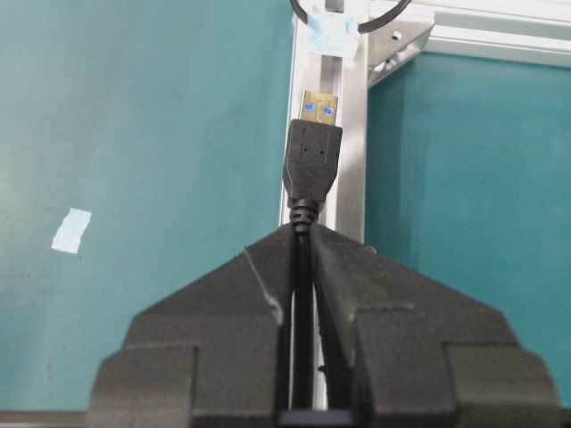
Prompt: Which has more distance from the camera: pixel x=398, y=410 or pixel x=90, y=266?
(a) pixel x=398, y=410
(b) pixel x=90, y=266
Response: b

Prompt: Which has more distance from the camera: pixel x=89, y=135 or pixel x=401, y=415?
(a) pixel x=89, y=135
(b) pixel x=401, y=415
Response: a

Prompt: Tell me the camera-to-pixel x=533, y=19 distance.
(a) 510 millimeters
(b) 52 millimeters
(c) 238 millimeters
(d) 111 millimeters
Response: c

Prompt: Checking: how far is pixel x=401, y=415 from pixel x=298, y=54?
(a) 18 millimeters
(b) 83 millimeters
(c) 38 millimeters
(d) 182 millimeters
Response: d

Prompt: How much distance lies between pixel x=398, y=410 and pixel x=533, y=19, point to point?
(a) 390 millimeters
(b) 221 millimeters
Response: b

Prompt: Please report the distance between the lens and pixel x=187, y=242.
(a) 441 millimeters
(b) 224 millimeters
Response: b

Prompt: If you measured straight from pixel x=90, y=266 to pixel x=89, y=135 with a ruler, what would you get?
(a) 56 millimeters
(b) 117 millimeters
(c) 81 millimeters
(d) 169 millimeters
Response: a

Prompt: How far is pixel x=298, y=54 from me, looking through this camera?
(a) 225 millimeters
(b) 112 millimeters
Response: a

